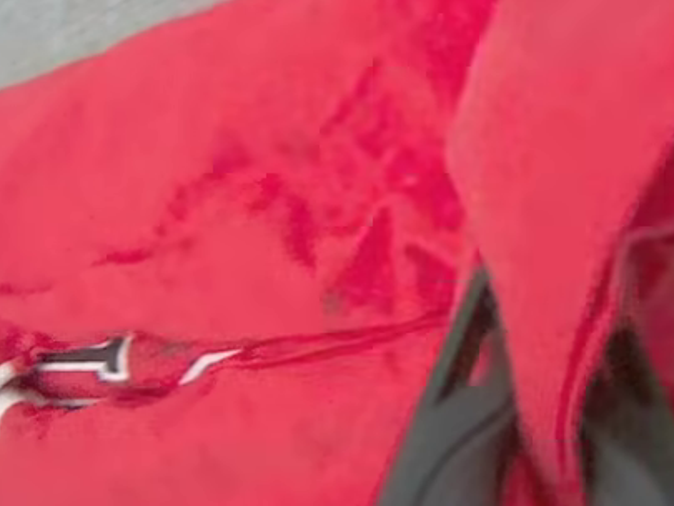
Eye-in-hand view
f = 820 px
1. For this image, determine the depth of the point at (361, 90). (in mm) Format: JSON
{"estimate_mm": 181}
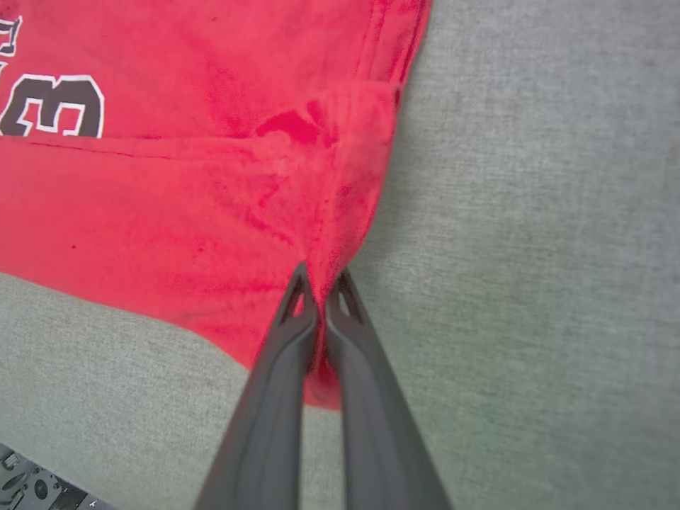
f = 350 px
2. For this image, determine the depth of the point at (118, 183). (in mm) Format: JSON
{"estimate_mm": 144}
